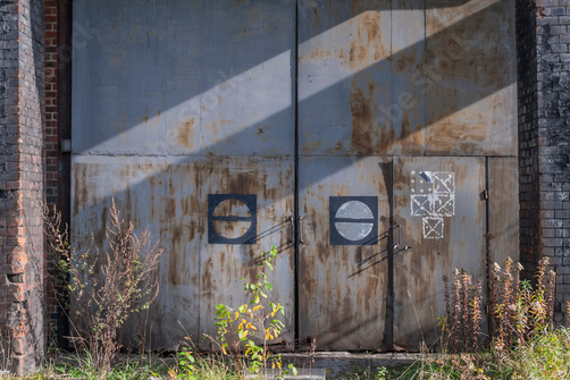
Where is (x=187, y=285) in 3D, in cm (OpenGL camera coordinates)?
(-99, -96, -733)

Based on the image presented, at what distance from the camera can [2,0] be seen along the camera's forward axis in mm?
5587

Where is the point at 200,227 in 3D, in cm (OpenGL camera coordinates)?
(-87, -38, -731)

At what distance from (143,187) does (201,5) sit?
1.99 m

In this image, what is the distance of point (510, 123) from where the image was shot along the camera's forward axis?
7.33 metres

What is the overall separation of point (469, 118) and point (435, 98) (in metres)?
0.41

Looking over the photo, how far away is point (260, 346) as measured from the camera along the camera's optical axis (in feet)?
23.9

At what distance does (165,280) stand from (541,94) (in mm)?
4046

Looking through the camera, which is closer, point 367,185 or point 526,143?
point 526,143

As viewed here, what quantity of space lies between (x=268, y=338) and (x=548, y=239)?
107 inches

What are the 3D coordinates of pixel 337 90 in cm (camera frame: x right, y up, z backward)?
(55, 104, -731)

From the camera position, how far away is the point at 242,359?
20.6ft

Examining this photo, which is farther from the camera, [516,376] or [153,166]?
[153,166]

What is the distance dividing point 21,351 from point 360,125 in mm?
3822

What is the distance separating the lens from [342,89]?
731cm

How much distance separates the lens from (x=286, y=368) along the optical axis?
6545 millimetres

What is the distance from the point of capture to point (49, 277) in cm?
696

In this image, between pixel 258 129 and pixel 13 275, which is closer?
pixel 13 275

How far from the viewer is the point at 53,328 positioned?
7.20m

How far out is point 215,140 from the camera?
7.31 meters

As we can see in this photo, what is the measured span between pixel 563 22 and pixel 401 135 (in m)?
2.11
